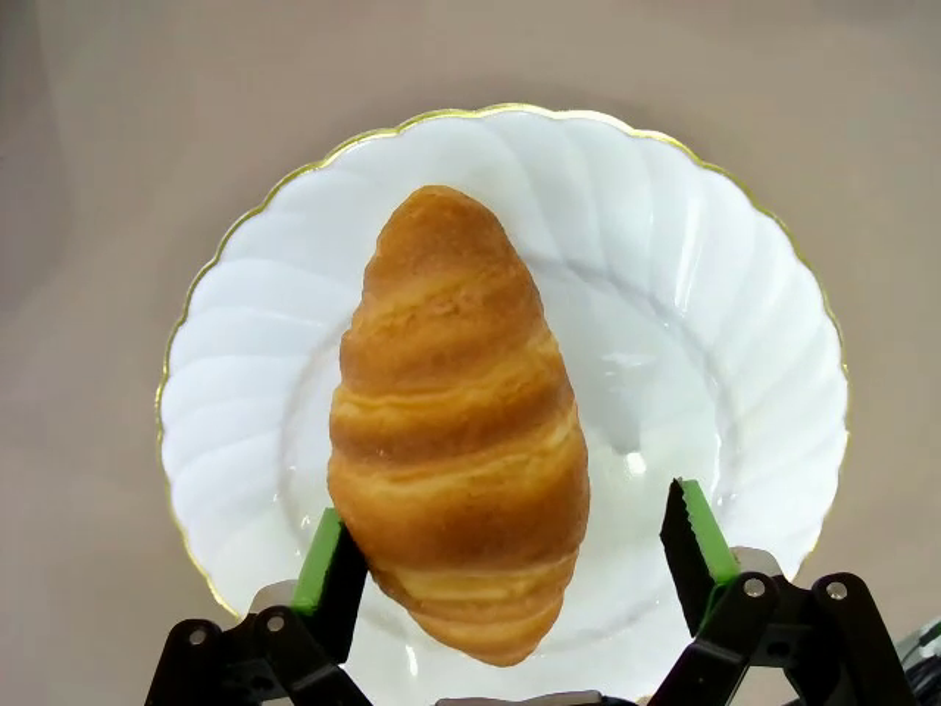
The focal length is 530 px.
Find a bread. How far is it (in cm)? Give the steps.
Location: (459, 474)
Opposite edges: (329, 422), (579, 429)
Size in pixels = sqrt((579 - 329)^2 + (429 - 422)^2) = 250 px
True size: about 5.7 cm
Depth = focal length * true size / size in pixels = 530 * 5.7 / 250 = 12.1 cm
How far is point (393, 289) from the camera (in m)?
0.112
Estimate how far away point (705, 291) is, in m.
0.135
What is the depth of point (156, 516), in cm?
17.4
